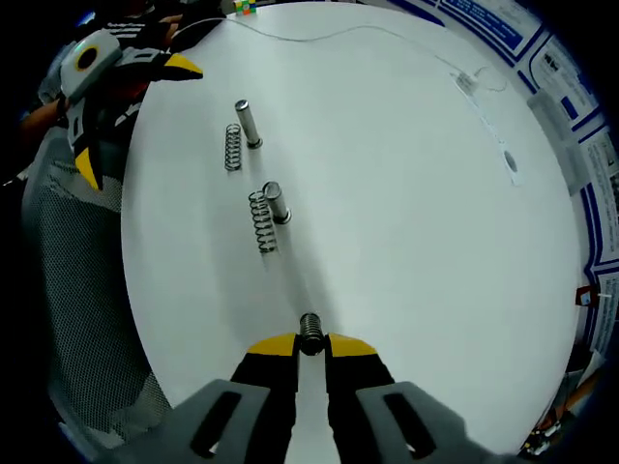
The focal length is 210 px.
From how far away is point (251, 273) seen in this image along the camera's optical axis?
6.52 inches

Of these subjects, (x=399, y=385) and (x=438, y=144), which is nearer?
(x=399, y=385)

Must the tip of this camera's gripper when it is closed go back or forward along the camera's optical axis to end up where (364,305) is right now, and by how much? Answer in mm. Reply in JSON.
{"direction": "forward", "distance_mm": 40}

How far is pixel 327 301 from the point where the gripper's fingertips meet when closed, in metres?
0.041

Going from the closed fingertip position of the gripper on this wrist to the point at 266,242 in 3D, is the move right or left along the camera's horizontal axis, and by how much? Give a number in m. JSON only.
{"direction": "left", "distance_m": 0.043}

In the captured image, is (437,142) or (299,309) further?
(437,142)

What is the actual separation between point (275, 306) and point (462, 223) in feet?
0.696

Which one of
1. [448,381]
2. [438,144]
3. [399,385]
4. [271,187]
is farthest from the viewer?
[438,144]

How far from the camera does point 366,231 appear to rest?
0.575 feet

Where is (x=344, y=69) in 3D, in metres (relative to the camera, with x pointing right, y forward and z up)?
(0.045, 0.212, 0.242)

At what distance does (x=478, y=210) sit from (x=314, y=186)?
200 millimetres

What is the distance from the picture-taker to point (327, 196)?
17.9 centimetres

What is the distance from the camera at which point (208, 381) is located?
146mm

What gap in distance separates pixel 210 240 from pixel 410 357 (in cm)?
22.0

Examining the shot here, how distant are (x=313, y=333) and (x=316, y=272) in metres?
0.060

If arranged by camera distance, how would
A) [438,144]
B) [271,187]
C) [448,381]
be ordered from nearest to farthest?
[271,187] < [448,381] < [438,144]

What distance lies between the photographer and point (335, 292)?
0.166m

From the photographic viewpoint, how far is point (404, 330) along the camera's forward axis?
16.3 cm

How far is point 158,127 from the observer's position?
7.42 inches

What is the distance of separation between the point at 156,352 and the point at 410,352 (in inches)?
10.42

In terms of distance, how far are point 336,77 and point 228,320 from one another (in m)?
0.308

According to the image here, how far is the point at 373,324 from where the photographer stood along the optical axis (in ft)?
0.534

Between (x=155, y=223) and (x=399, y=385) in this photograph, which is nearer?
(x=399, y=385)

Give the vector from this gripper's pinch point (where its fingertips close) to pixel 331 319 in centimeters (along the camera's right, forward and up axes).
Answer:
(1.1, 3.7, -0.6)

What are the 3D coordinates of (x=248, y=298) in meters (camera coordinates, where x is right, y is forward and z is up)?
(-0.055, 0.162, -0.050)

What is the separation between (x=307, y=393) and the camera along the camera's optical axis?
15.0 centimetres

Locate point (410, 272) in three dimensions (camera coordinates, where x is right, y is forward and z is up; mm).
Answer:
(90, 171, -30)
